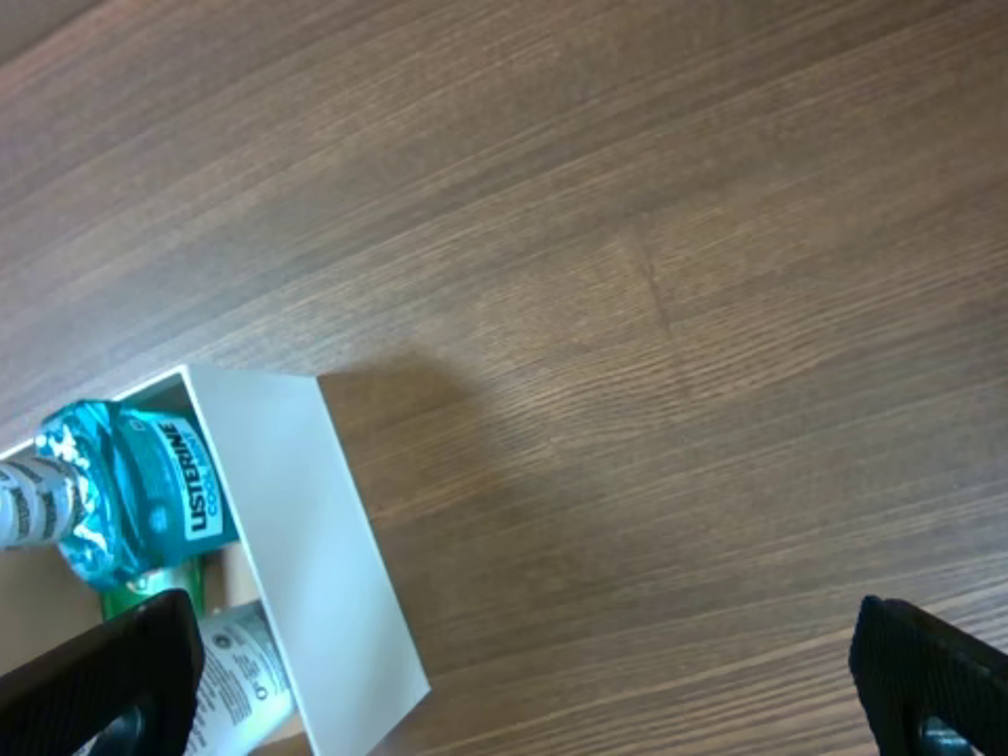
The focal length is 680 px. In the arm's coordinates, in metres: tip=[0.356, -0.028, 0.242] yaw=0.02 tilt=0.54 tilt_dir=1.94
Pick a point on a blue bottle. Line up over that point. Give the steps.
Blue bottle: pixel (114, 494)
Going straight down, the gripper lands at: (647, 482)
Gap right in the image ~ -0.196 m
Gap up in the image ~ 0.002 m
Image right, in the arm's axes = (cos(yaw), sin(yaw)) = (cos(0.02), sin(0.02)) = (1.000, 0.020)
Image up, in the arm's axes = (-sin(yaw), cos(yaw)) = (-0.020, 1.000)
Move = gap right * image right + gap up * image up = -0.196 * (1.000, 0.020) + 0.002 * (-0.020, 1.000) = (-0.196, -0.002) m
New position = tip + move = (0.356, -0.028) + (-0.196, -0.002) = (0.160, -0.030) m
Length of the move = sqrt((-0.196)**2 + (-0.002)**2) = 0.196 m
Lined up to begin with (within 0.02 m)? 0.196 >= 0.02, so no
